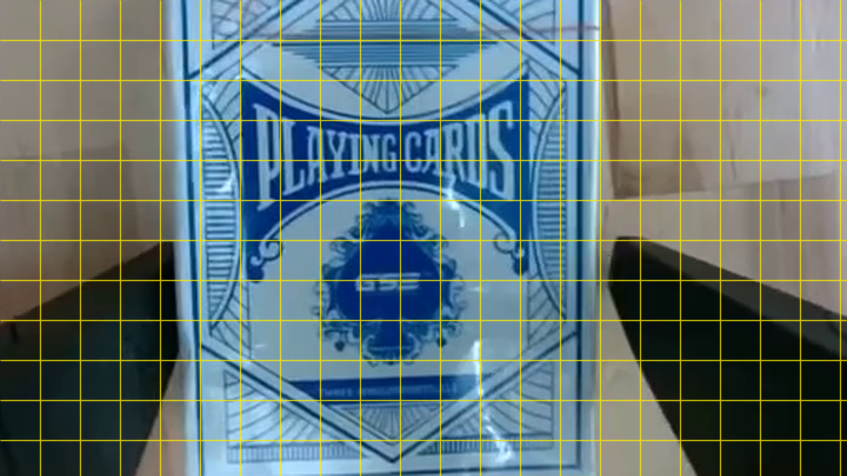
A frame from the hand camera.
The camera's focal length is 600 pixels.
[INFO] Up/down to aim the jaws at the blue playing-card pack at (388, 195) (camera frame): Up.
